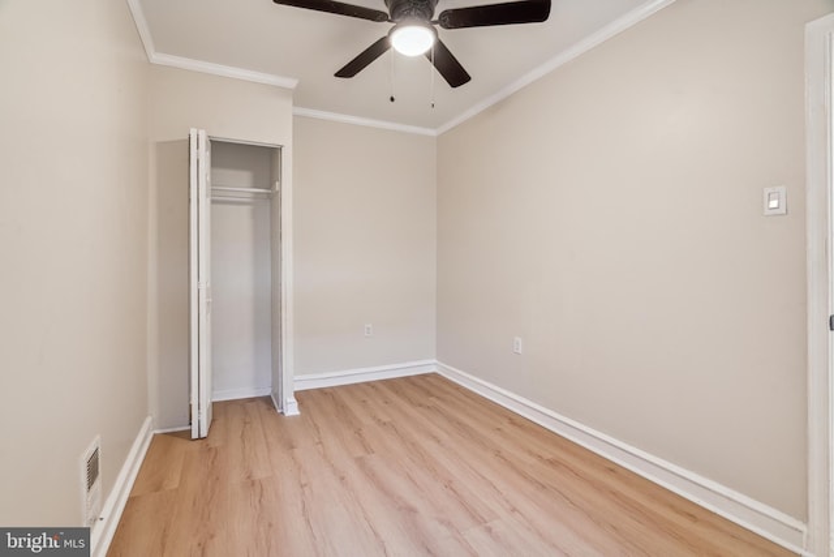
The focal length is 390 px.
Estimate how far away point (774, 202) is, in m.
1.599
